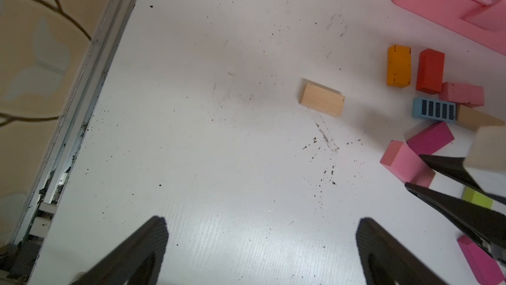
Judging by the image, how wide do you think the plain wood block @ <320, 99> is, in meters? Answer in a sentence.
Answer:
The plain wood block @ <320, 99> measures 0.031 meters across.
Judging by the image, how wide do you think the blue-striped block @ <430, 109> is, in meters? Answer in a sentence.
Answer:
The blue-striped block @ <430, 109> measures 0.030 meters across.
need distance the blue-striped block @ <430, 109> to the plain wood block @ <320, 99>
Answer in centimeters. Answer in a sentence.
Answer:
Taking depth into account, the blue-striped block @ <430, 109> and the plain wood block @ <320, 99> are 16.5 centimeters apart.
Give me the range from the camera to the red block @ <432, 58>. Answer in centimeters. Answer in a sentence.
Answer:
Measured from the camera, the red block @ <432, 58> is 29.9 centimeters away.
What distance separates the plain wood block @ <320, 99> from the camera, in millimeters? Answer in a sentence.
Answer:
The z-distance from the camera to the plain wood block @ <320, 99> is 278 millimeters.
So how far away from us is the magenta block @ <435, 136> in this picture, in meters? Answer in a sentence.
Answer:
The magenta block @ <435, 136> is at a depth of 0.283 meters.
